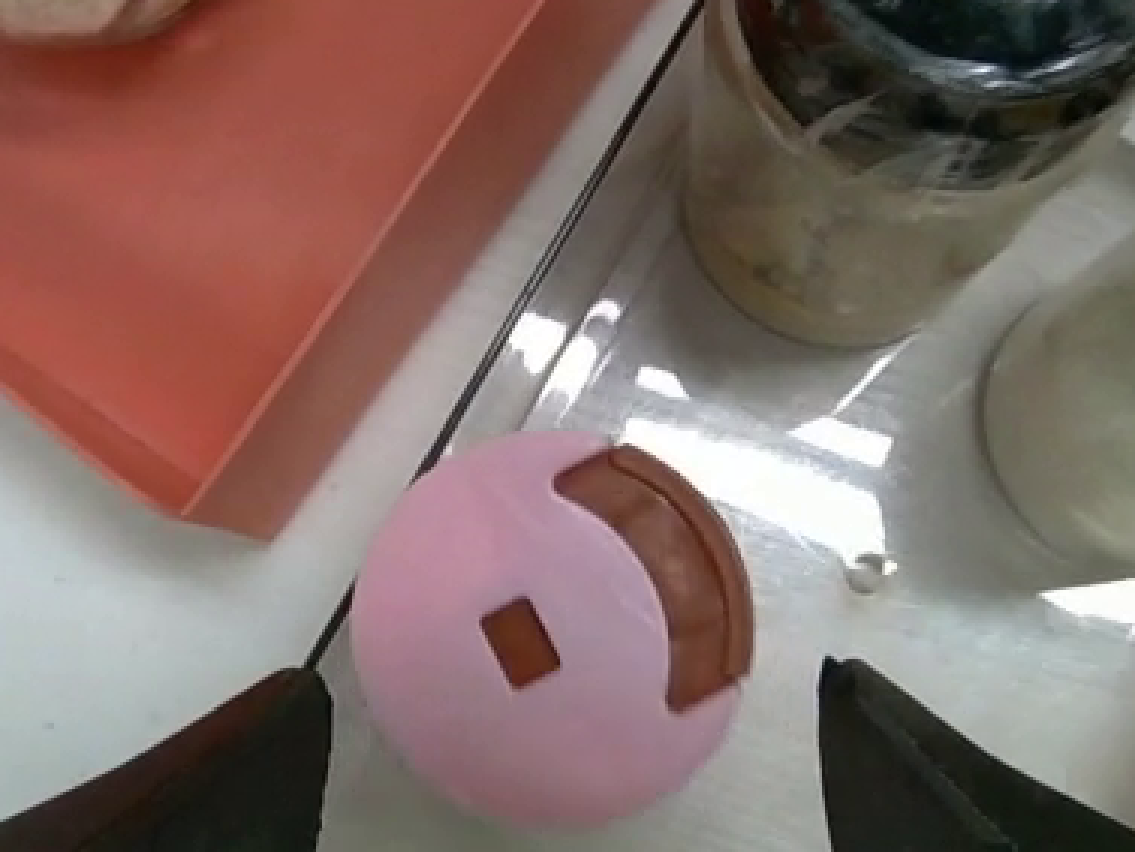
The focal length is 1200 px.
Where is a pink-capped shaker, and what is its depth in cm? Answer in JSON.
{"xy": [549, 624], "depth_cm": 13.5}
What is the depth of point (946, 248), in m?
0.187
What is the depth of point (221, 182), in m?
0.251
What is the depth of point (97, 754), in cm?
23.9
